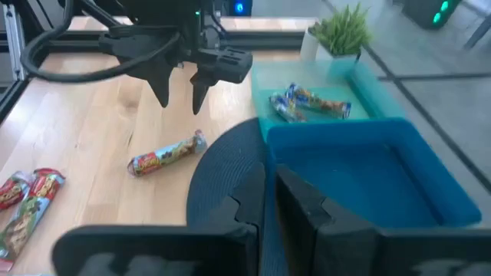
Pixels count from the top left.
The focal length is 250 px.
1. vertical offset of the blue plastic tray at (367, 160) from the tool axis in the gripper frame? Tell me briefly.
Move 148 mm down.
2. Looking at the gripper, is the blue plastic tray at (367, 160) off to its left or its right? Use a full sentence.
For alignment with the blue plastic tray at (367, 160), the direction of travel is right.
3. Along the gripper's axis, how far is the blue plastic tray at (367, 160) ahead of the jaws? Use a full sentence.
The fingertips would come level with the blue plastic tray at (367, 160) after a forward move of 319 mm.
